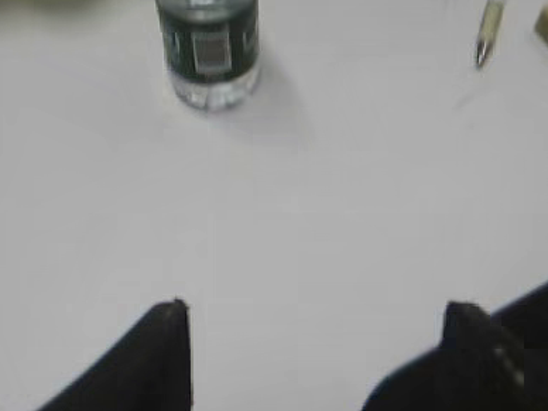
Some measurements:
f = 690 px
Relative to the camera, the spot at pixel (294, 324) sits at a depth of 0.36 m.
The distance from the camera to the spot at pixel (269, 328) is 0.36 m.
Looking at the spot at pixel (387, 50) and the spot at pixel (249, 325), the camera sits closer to the spot at pixel (249, 325).
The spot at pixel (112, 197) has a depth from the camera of 0.40 m.
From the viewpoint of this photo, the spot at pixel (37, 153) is 0.41 m away.
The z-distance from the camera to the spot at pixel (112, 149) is 0.42 m.
